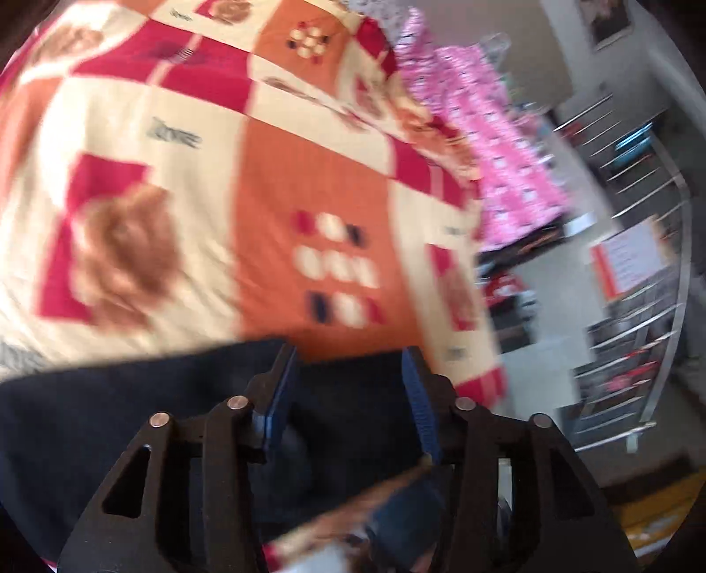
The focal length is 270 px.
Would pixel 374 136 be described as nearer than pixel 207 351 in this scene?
No

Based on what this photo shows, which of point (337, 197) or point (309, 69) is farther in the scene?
point (309, 69)

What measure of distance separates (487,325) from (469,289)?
9.1 centimetres

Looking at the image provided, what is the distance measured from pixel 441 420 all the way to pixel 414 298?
1.078 feet

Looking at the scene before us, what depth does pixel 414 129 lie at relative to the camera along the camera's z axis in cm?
80.4

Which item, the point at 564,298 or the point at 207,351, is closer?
the point at 207,351

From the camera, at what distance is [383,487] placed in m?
0.23

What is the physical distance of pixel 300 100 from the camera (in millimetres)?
309

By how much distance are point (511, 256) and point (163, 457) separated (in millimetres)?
1608

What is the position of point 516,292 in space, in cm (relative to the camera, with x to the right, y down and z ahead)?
(105.9, 2.9, 149.4)

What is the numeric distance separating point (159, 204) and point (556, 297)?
2.21 meters

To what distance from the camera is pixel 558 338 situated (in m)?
1.59

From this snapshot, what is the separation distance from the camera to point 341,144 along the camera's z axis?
13.70 inches

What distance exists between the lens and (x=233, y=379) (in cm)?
17.1

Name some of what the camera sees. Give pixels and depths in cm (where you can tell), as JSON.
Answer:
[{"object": "pink patterned cloth", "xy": [498, 146], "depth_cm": 87.8}, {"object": "metal rack", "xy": [639, 308]}]

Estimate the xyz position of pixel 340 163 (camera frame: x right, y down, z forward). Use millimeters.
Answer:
(-12, -173, 348)

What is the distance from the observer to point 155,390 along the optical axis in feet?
0.45

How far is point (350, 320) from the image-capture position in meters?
0.30
